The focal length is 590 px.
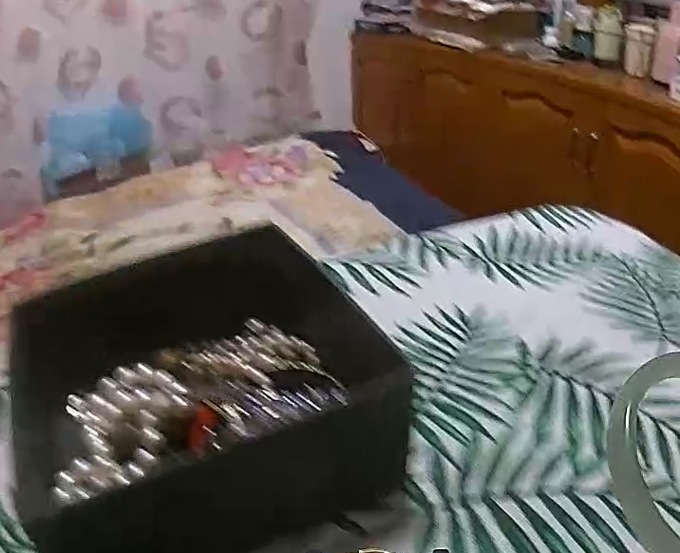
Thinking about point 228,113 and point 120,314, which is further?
point 228,113

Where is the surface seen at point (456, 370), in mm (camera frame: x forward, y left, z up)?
(267, -54, -43)

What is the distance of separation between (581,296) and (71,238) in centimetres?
107.4

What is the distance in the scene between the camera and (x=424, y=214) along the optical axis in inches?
45.05

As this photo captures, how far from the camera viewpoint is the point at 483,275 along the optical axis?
0.343 m

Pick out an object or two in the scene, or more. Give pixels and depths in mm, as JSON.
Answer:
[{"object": "black box", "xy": [229, 500], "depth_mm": 164}, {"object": "leaf-print bedspread", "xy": [571, 348], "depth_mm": 280}]

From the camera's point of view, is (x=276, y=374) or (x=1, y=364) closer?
(x=276, y=374)

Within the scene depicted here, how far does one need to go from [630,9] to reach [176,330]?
1.925m

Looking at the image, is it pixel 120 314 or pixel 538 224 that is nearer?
pixel 120 314

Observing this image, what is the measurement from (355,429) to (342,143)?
135.8 centimetres

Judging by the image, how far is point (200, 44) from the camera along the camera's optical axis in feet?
6.262

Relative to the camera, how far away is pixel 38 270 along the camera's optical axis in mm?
1034

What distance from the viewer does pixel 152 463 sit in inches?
7.76

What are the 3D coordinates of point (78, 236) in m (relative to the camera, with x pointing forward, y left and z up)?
(1.135, 0.539, 0.108)

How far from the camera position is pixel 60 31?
1676 millimetres

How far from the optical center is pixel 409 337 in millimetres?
289

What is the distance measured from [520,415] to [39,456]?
196 millimetres

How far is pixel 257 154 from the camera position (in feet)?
4.732
